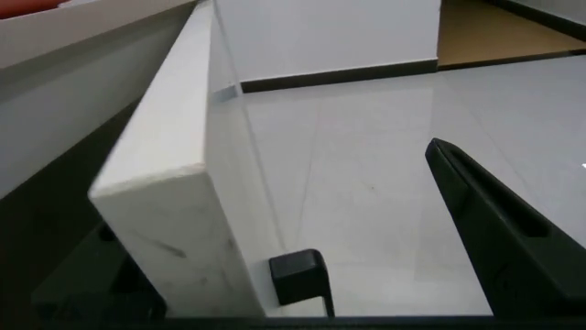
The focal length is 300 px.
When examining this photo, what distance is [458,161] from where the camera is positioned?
0.109 m

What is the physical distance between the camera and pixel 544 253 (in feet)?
0.248

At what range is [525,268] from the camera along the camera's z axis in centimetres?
7.6

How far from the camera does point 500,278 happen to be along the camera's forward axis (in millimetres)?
85

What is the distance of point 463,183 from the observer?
3.93 inches
